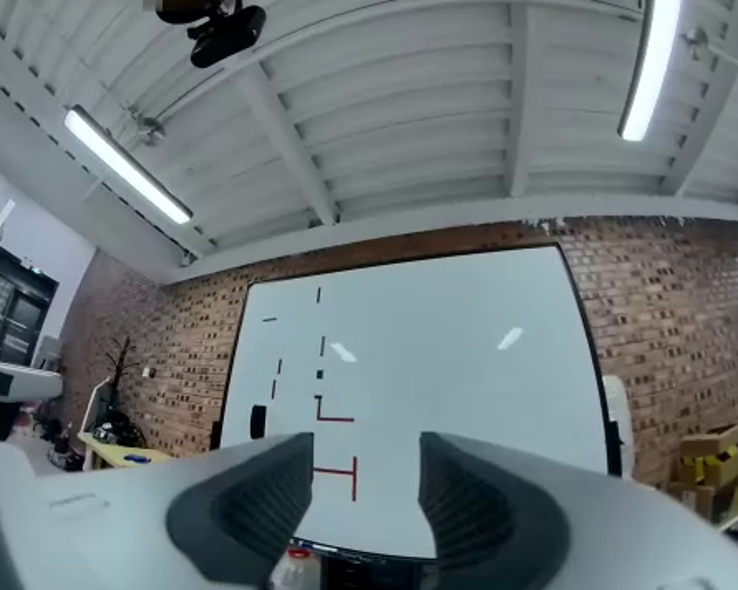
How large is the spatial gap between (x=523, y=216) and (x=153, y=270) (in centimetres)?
369.2

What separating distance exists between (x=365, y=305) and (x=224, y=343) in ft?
5.23

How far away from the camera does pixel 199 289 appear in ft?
7.43

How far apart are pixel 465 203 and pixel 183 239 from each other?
277.6cm

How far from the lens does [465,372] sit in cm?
62.9

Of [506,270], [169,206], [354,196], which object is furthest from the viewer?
[354,196]

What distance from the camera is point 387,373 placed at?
0.69m

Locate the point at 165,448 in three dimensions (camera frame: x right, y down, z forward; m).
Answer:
(-1.731, 1.282, 1.526)

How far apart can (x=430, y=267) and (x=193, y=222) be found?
2.63 metres

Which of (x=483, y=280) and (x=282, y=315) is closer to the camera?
(x=483, y=280)

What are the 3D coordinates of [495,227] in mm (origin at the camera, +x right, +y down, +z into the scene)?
(894, -484, 1655)

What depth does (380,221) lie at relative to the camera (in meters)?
1.97

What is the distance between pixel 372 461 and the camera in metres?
0.58

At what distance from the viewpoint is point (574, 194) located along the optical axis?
5.271ft

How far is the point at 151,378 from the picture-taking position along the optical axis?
6.272 ft

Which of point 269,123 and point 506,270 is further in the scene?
point 269,123

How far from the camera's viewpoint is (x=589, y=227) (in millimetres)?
1441

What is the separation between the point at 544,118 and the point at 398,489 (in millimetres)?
2192

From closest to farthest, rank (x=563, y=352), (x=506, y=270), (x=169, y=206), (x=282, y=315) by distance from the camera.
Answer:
(x=563, y=352)
(x=506, y=270)
(x=282, y=315)
(x=169, y=206)

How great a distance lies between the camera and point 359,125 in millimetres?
1539

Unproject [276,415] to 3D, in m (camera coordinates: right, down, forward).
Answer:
(-0.294, 0.379, 0.709)

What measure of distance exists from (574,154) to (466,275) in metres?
1.82

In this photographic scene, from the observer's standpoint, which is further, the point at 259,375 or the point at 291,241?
the point at 291,241
